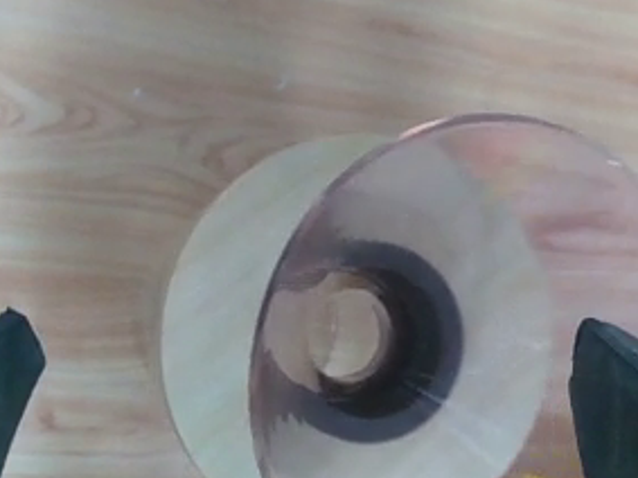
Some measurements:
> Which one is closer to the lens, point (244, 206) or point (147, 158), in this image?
point (244, 206)
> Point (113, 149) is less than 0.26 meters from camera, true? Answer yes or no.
No.
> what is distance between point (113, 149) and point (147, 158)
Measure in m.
0.014
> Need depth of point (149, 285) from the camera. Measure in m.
0.408
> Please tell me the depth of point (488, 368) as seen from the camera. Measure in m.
0.295
